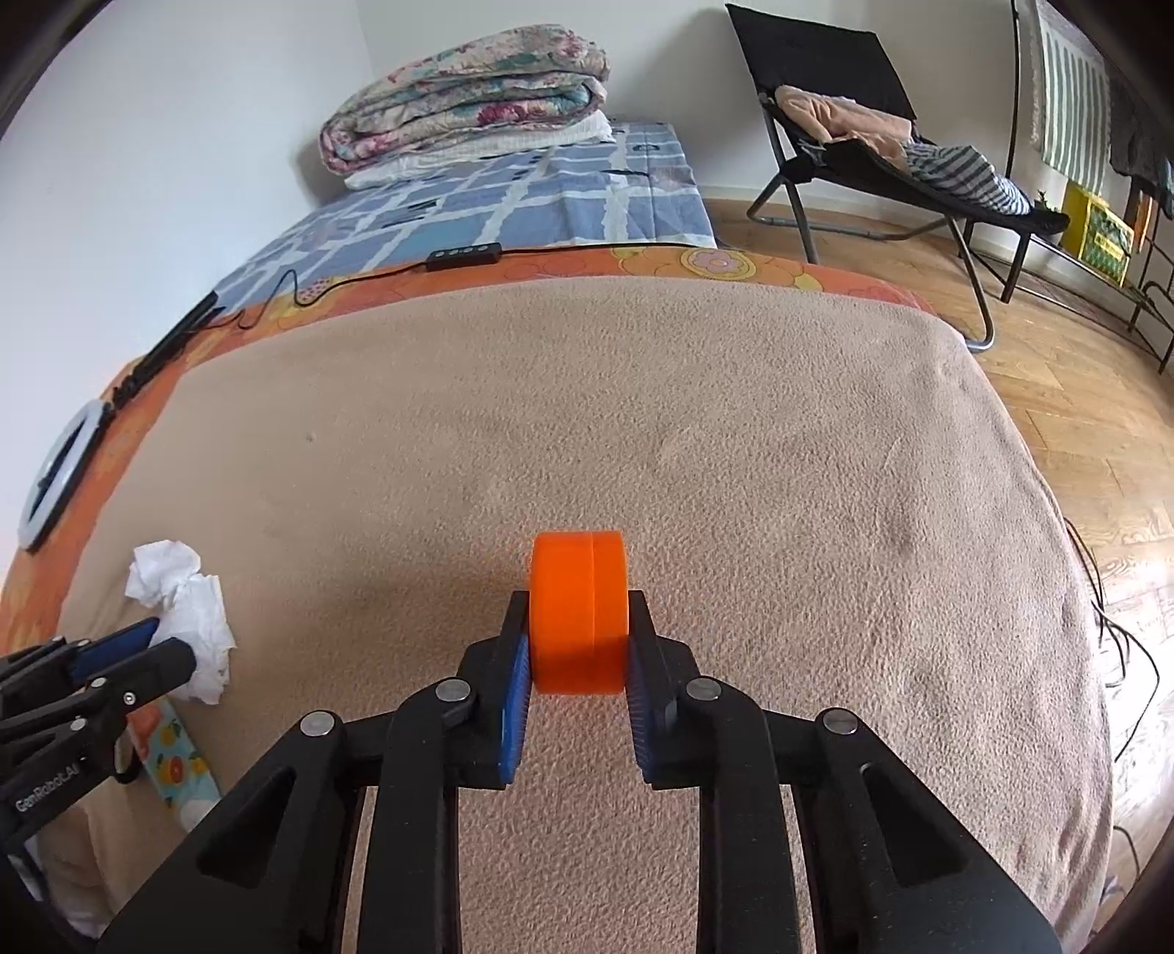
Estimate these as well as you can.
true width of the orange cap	2.3 cm.
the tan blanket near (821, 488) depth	15.9 cm.
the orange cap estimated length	4.1 cm.
